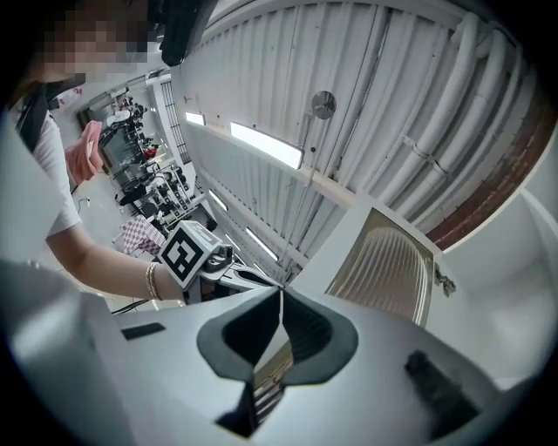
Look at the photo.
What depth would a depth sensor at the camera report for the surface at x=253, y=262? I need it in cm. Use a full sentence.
The range from the camera to the surface at x=253, y=262 is 473 cm.
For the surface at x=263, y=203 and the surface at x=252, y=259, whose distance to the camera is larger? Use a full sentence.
Of the surface at x=263, y=203 and the surface at x=252, y=259, the more distant from the viewpoint is the surface at x=252, y=259.
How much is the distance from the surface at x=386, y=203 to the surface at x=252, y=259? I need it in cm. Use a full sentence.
The distance of the surface at x=386, y=203 from the surface at x=252, y=259 is about 465 cm.
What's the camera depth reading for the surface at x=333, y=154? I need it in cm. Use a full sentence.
The picture puts the surface at x=333, y=154 at a depth of 127 cm.
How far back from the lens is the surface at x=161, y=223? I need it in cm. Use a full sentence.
The camera is separated from the surface at x=161, y=223 by 403 cm.
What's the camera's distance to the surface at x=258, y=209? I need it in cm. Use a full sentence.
From the viewpoint of this photo, the surface at x=258, y=209 is 328 cm away.
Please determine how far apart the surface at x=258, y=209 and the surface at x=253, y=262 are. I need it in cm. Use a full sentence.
The actual distance between the surface at x=258, y=209 and the surface at x=253, y=262 is close to 239 cm.
